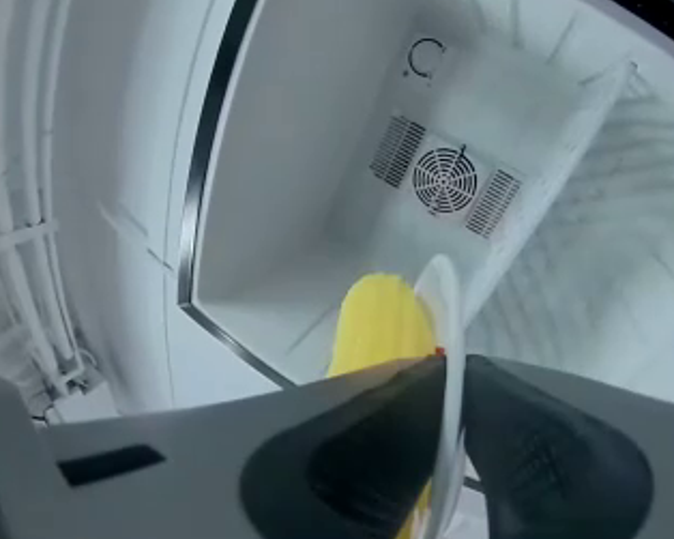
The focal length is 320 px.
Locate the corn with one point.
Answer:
(381,338)

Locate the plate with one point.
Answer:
[451, 351]

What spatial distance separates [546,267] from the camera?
35.3cm

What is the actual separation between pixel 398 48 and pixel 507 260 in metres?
0.282

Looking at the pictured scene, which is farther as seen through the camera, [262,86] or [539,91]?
[539,91]

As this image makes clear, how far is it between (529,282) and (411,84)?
0.296m

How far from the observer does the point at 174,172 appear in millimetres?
1335

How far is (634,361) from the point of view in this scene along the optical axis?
21.9 centimetres

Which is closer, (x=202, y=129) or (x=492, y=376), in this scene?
(x=492, y=376)

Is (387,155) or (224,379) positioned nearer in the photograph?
(387,155)

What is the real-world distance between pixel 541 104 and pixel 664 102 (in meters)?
0.167

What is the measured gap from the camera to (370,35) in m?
0.276

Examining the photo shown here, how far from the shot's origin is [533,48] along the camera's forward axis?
0.675 ft

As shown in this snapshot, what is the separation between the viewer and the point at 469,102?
0.314 metres

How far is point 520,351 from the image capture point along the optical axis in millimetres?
422

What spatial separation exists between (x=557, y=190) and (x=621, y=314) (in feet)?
0.703

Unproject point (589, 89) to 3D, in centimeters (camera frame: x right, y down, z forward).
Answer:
(22.3, -16.2, 20.3)

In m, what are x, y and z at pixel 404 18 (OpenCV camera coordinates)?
(0.057, -0.274, 0.287)

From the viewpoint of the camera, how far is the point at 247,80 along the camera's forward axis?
22.0 centimetres
